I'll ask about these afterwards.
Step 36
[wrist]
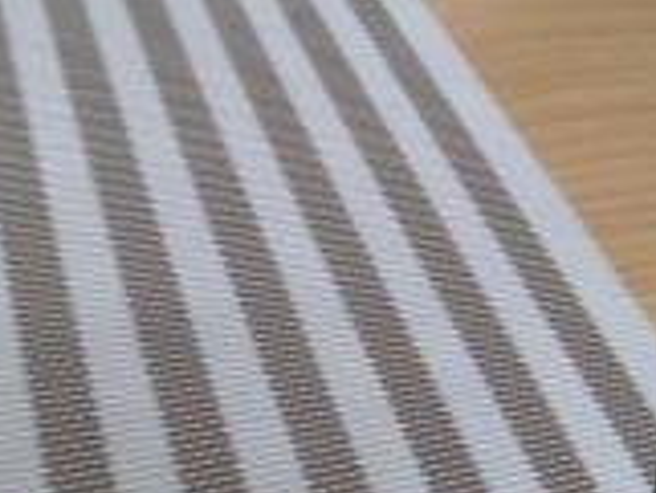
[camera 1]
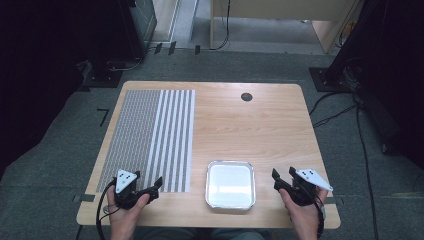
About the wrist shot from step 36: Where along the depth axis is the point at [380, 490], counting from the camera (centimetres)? 16.2 centimeters
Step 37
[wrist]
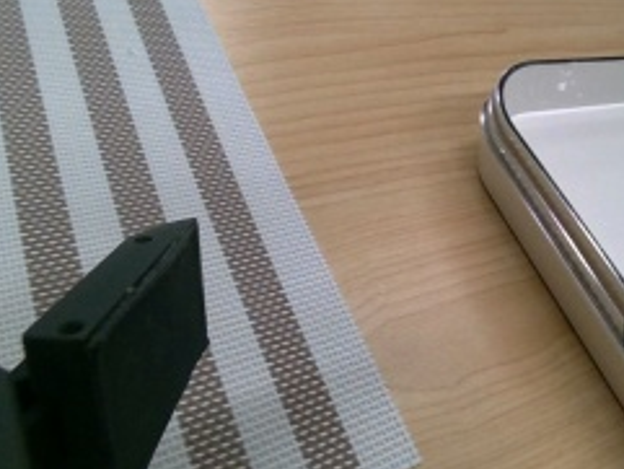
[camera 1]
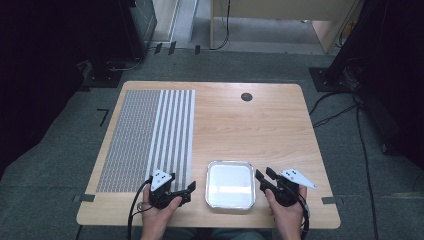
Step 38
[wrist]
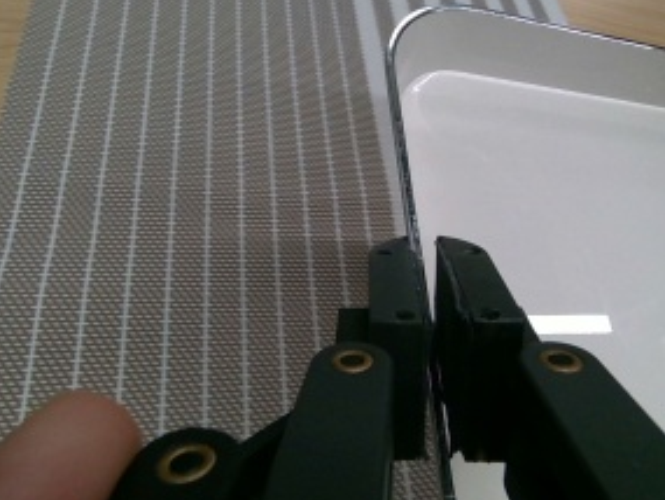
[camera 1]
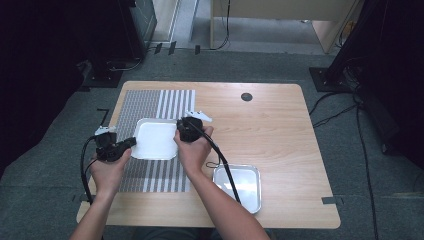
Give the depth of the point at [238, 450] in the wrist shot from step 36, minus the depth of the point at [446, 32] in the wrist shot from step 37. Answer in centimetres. -8.1 centimeters
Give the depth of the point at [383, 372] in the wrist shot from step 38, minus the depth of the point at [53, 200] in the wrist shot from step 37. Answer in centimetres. -8.6 centimeters
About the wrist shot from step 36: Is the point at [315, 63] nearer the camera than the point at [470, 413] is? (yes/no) No
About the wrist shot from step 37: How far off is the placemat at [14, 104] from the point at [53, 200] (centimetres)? 3.7 centimeters
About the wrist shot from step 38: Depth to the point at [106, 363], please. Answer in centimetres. 16.8 centimeters
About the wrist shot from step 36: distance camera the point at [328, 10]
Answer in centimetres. 26.9 centimeters
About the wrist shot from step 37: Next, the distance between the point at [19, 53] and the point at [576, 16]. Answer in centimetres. 25.5 centimeters
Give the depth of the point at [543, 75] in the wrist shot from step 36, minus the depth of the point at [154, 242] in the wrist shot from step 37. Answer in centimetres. 18.3 centimeters
